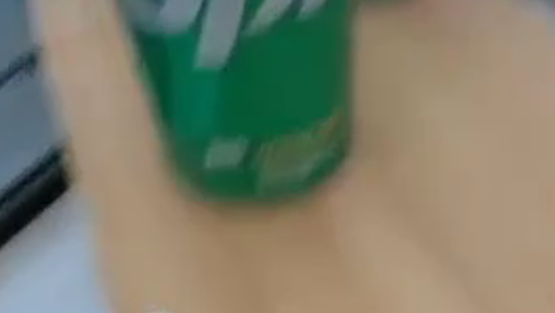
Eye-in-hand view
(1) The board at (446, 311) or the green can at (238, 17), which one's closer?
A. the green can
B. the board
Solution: A
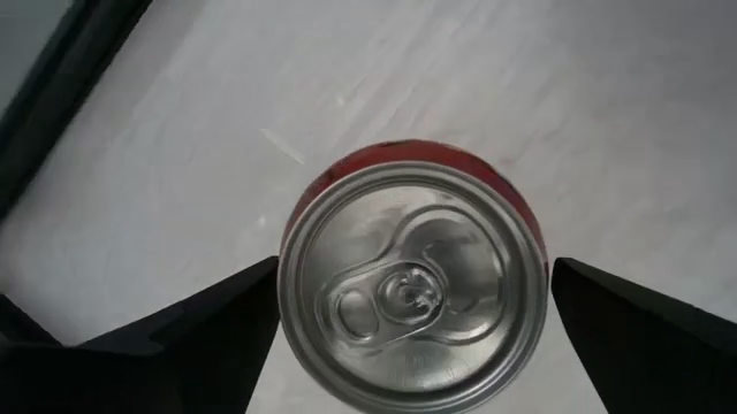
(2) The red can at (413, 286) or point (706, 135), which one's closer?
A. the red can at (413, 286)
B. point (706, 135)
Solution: A
